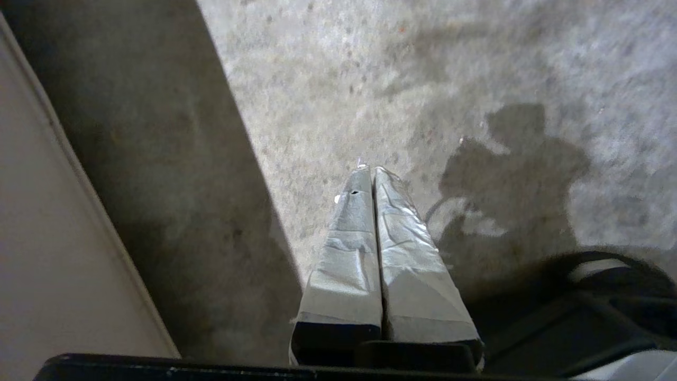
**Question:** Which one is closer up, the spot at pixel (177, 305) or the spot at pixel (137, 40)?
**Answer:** The spot at pixel (137, 40).

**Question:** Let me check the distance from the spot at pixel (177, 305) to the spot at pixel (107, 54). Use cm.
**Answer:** ~38.2 centimeters.

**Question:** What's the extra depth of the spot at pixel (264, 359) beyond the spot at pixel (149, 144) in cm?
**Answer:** ~9.2 centimeters.

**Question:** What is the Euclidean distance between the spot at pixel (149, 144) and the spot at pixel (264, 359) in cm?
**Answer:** ~38.7 centimeters.

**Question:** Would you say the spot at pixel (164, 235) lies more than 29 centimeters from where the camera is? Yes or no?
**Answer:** Yes.

